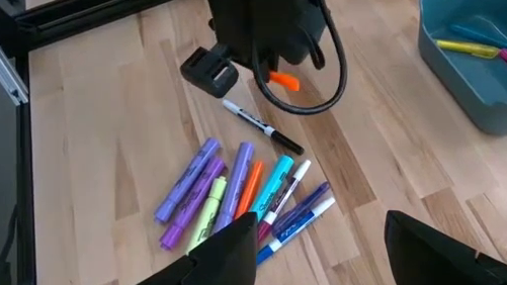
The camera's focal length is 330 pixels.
### What is the Euclidean distance from the gripper fingertips to the black-and-white marker at pixel column 260, row 125 (centimeters)? Use a full sentence.
From the end effector fingertips to the black-and-white marker at pixel column 260, row 125 it is 32.9 cm.

